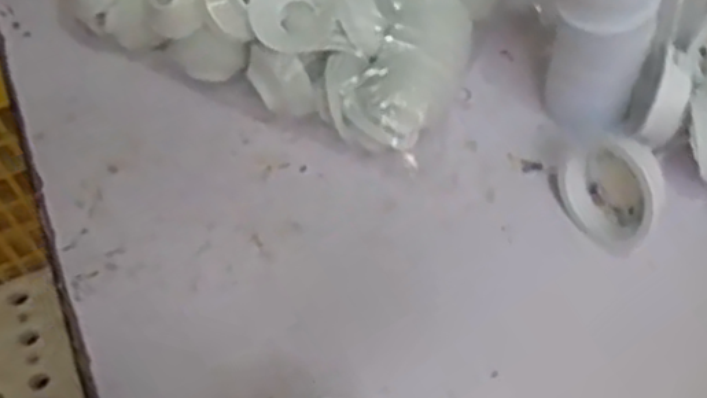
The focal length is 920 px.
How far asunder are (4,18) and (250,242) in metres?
0.278

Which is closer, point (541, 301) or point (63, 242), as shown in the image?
point (541, 301)

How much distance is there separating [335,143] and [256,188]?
2.38 inches

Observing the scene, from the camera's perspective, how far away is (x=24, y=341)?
4.541 ft

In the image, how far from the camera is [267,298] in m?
0.584

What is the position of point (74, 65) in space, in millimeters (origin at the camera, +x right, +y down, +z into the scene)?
(-201, -98, 708)

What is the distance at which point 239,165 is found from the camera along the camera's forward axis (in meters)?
0.634

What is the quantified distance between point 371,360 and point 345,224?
100 millimetres

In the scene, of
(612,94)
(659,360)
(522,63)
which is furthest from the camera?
(522,63)

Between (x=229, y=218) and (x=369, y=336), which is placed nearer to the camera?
(x=369, y=336)

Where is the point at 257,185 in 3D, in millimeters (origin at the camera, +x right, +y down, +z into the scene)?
(-62, -9, 627)

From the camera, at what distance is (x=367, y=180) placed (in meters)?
0.618

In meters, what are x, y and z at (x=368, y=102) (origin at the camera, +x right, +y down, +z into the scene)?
(0.010, -0.062, 0.598)

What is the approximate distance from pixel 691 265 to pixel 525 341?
11.7 centimetres

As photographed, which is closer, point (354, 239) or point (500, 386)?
point (500, 386)

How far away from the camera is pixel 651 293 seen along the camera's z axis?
55.0 cm

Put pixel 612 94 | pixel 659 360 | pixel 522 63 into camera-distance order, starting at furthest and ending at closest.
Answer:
pixel 522 63 > pixel 612 94 > pixel 659 360

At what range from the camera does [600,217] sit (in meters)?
0.578

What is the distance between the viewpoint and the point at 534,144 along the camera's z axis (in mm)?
618

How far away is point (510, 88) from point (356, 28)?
0.403 ft

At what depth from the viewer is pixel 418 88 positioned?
59.7cm

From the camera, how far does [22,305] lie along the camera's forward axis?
1.409 m

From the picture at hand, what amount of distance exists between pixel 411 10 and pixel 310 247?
17.6cm
